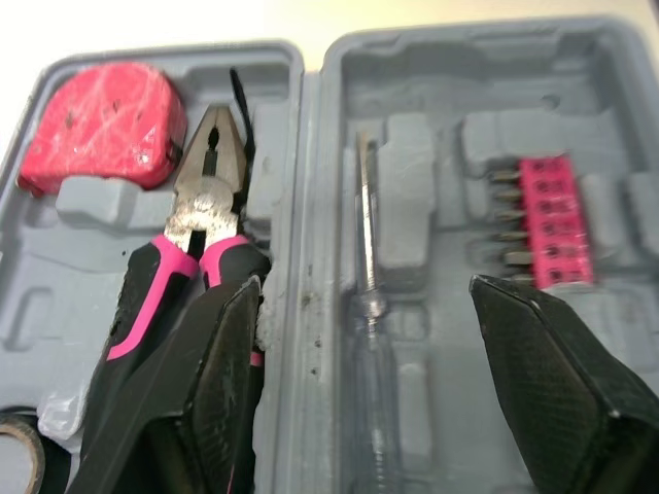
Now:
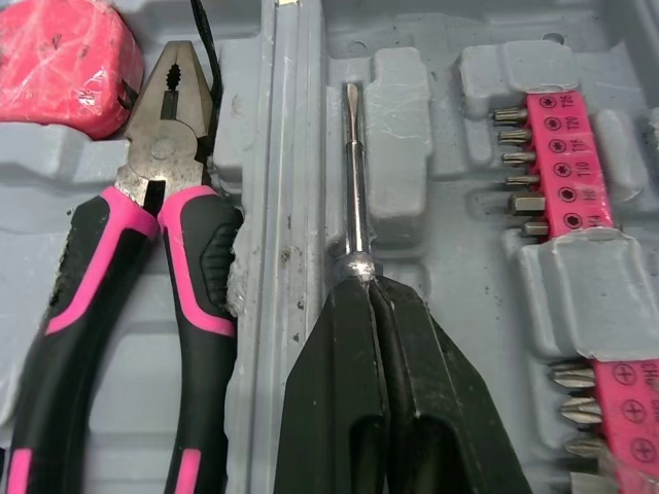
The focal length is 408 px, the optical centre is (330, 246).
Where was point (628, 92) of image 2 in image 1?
[614, 154]
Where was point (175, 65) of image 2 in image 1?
[215, 128]
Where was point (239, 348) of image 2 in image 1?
[266, 377]
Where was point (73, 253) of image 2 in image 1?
[130, 292]
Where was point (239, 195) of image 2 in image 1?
[267, 242]
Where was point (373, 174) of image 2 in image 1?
[382, 229]
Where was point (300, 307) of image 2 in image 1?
[317, 345]
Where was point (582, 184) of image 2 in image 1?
[564, 243]
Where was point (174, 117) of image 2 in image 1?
[214, 174]
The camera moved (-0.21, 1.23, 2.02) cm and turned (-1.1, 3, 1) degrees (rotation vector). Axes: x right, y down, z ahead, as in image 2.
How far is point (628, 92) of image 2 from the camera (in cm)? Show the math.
Match in image 1: (614, 154)
Lens distortion: small
Without the rotation = (614, 154) rotated by (1.1, -3, -1) degrees = (583, 144)
Shift in y = 144 - 92 = 52 px
Pixels from centre = 144 - 246 = -102 px
Depth = (focal length * move down - pixels from centre * move ahead) / shift = (408 * 1.23 - (-102) * 2.02) / 52 = (501.84 - (-206.04)) / 52 = 707.88 / 52 = 13.6 cm
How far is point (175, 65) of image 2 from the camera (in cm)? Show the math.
Match in image 1: (215, 128)
Lens distortion: small
Without the rotation = (215, 128) rotated by (1.1, -3, -1) degrees = (189, 120)
Shift in y = 120 - 65 = 55 px
Pixels from centre = 120 - 246 = -126 px
Depth = (focal length * move down - pixels from centre * move ahead) / shift = (408 * 1.23 - (-126) * 2.02) / 55 = (501.84 - (-254.52)) / 55 = 756.36 / 55 = 13.8 cm
